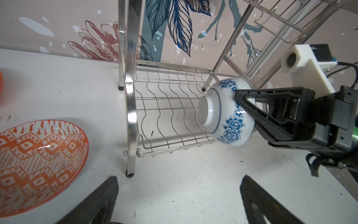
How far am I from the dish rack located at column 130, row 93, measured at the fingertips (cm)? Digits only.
11.9
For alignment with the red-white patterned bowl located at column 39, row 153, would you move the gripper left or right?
left
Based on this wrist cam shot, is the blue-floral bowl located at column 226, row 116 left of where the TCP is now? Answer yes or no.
no
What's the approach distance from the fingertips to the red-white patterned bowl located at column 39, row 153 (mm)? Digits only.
93
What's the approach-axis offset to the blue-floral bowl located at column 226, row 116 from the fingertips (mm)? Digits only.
98
